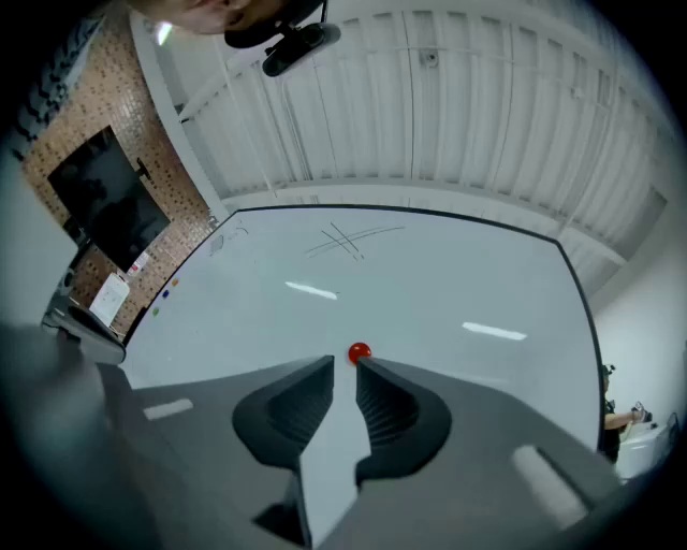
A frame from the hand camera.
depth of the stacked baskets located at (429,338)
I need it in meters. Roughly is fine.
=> Not in the image
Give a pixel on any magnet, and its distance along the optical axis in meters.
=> (359,352), 0.2 m
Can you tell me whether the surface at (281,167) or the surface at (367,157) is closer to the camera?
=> The surface at (367,157)
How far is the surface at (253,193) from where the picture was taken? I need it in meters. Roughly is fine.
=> 2.1 m
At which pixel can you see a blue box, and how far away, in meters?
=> Not visible
